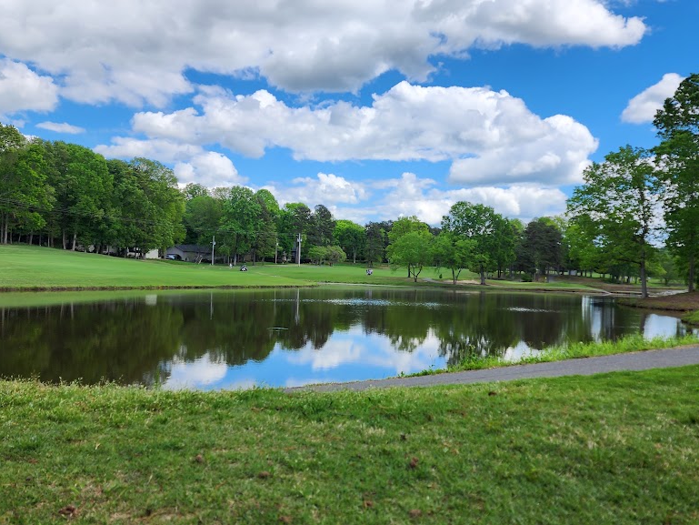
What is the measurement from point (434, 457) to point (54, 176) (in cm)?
8740

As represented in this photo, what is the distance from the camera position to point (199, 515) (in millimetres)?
4550

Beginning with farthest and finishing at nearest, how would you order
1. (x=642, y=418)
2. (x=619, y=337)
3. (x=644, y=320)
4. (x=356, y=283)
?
(x=356, y=283) → (x=644, y=320) → (x=619, y=337) → (x=642, y=418)

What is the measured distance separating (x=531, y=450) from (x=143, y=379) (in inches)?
450

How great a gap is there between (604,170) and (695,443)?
1907 inches

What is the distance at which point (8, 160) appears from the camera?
67870 mm

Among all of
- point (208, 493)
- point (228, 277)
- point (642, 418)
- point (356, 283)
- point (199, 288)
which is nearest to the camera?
point (208, 493)

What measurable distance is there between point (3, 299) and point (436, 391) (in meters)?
32.6

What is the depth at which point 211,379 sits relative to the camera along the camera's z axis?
1420 centimetres

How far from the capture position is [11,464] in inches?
220

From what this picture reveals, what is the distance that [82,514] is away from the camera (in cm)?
457

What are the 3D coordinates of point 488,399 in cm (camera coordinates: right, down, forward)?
(236, 232, 806)

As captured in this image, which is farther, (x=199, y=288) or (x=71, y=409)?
(x=199, y=288)

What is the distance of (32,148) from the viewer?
71.2m

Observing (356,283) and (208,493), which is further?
(356,283)

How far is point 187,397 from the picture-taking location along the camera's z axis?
8.39m

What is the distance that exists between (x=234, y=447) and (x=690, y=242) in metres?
48.4

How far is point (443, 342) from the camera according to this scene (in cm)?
2179

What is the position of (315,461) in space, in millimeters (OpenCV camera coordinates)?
(-391, 2345, 5663)

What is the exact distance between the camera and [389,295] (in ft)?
172

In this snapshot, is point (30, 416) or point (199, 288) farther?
point (199, 288)

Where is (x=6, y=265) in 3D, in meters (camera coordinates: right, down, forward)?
(-32.88, 0.28, 46.98)

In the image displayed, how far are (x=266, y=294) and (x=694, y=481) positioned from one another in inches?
1701
